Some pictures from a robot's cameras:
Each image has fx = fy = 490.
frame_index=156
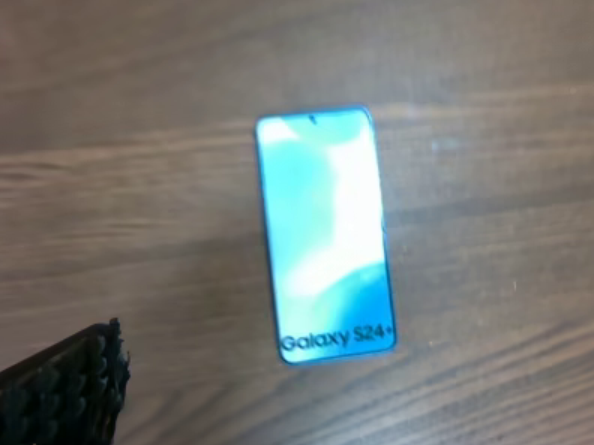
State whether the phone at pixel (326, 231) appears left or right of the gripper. Left
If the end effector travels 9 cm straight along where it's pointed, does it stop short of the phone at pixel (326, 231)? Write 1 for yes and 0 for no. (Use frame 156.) 1
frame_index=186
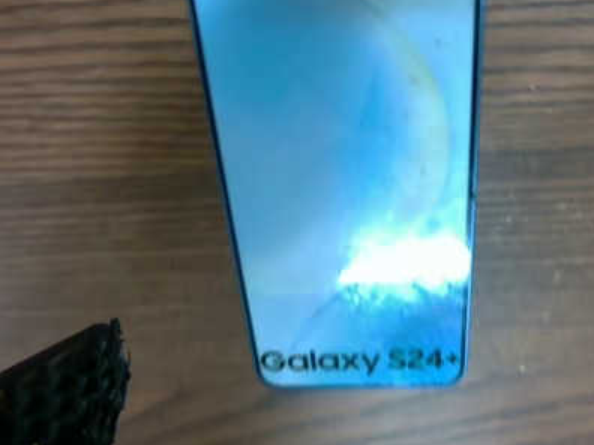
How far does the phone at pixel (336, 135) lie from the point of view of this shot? 13.6 cm
